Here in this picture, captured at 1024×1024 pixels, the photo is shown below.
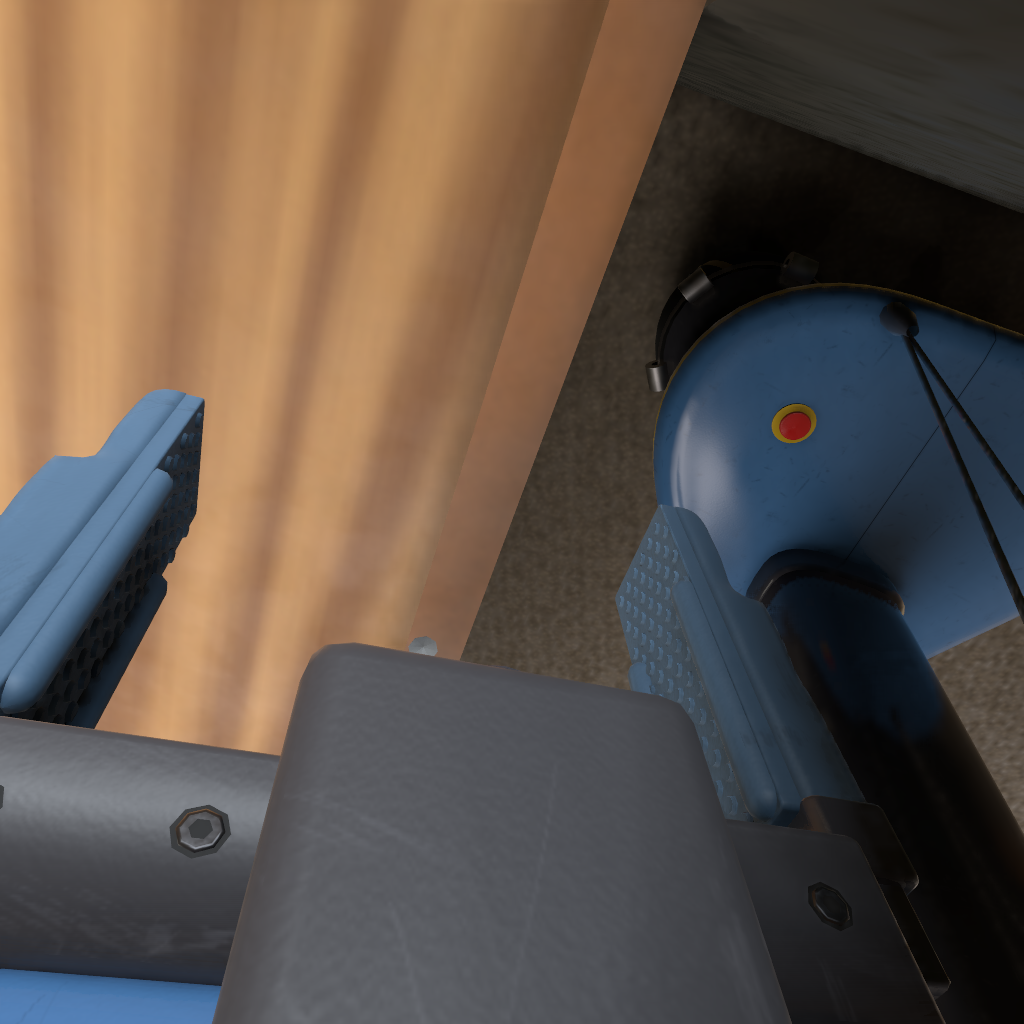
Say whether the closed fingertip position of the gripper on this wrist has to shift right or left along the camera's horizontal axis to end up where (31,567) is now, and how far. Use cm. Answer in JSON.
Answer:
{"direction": "left", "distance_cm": 4.3}

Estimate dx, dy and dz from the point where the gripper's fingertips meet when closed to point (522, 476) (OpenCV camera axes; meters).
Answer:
(0.021, -0.010, 0.066)

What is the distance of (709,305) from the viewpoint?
846 mm

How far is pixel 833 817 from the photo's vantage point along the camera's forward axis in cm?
9.5

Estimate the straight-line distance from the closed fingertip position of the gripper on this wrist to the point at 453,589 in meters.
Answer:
0.10

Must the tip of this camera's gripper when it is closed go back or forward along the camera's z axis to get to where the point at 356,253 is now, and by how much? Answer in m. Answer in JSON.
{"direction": "forward", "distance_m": 0.062}

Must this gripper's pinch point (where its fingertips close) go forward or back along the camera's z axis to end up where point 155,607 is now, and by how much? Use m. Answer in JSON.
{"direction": "back", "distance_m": 0.032}

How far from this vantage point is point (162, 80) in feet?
0.66

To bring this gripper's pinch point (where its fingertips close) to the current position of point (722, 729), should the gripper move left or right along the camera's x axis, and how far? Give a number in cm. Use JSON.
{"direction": "right", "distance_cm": 4.9}

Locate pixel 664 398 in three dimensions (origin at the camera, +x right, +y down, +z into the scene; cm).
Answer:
(17.5, -13.1, 84.1)

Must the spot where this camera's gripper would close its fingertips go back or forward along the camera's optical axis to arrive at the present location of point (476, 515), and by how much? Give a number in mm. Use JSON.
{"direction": "forward", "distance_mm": 75}

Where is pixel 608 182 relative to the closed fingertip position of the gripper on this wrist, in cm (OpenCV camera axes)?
(4.1, -8.0, 2.2)

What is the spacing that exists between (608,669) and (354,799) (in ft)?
4.54

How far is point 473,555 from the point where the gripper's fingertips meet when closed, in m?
0.09

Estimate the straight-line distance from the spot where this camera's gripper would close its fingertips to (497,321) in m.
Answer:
0.09

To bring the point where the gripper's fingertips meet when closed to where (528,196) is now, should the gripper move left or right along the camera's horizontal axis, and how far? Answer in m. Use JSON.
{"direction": "right", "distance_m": 0.022}

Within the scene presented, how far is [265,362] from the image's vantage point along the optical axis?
9.47 inches

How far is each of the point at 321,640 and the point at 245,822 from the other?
0.24m

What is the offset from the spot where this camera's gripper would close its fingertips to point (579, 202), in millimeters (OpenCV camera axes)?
(34, -76, 25)

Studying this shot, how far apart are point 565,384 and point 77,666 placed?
3.403 ft
